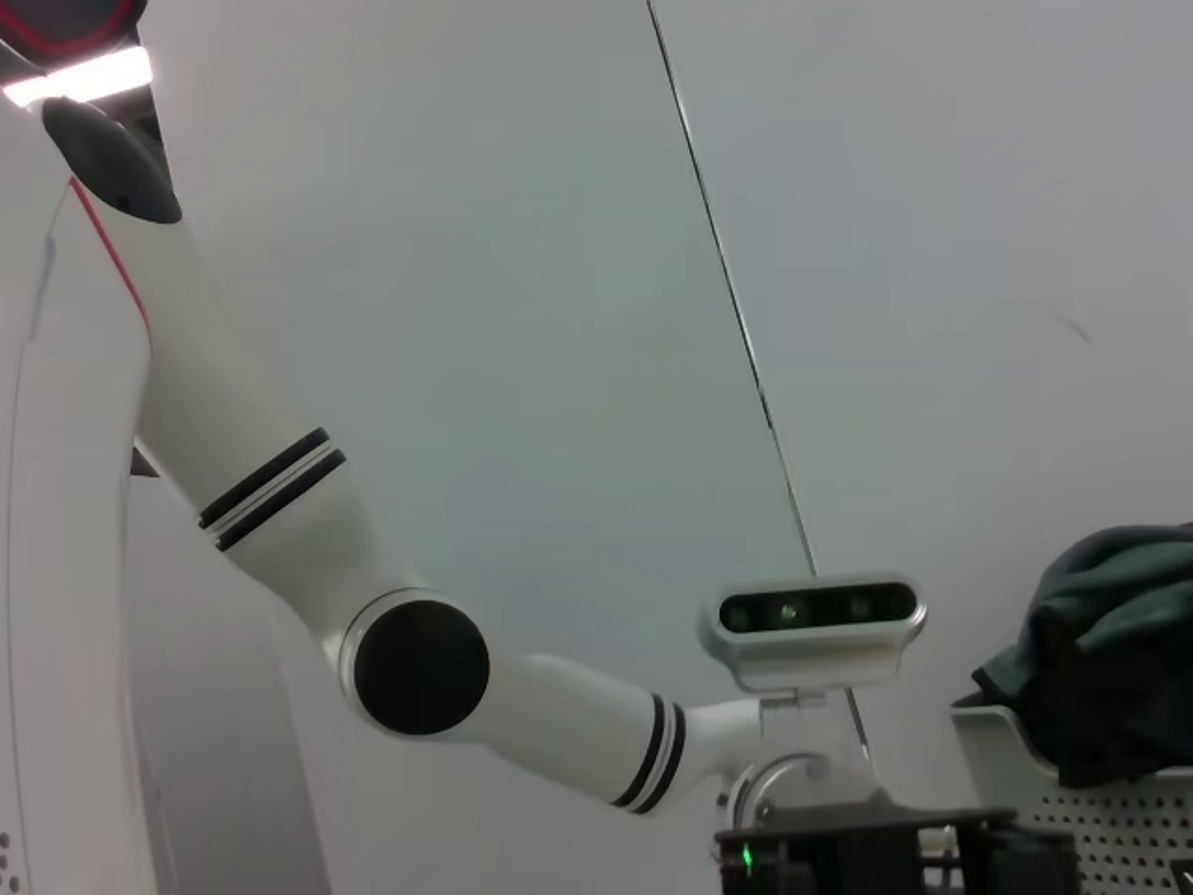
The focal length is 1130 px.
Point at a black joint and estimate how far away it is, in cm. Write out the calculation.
Pixel: (420, 672)
Edges: (357, 687), (486, 650)
Span in the image = √((486 - 357)² + (687 - 650)²) = 134 px
Actual span ≈ 5.6 cm
Distance from the camera = focal length · actual span / span in the image = 1130 · 5.6 / 134 = 47.2 cm
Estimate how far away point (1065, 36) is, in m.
0.868
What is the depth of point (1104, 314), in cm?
84.5
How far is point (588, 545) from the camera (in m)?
0.832
